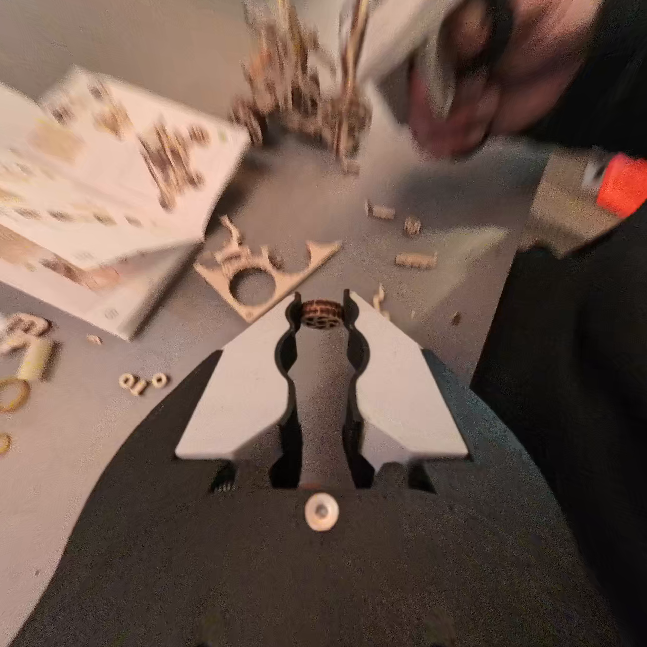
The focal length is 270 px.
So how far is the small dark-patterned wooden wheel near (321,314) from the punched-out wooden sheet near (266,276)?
about 10 centimetres
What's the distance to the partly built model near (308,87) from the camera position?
about 20 centimetres
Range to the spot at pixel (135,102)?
about 21 centimetres
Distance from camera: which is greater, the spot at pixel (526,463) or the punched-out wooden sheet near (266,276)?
the punched-out wooden sheet near (266,276)
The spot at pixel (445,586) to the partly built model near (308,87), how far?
about 27 centimetres
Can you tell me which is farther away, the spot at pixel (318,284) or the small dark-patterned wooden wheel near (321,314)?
the spot at pixel (318,284)
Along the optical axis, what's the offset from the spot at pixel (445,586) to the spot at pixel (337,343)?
about 15 centimetres
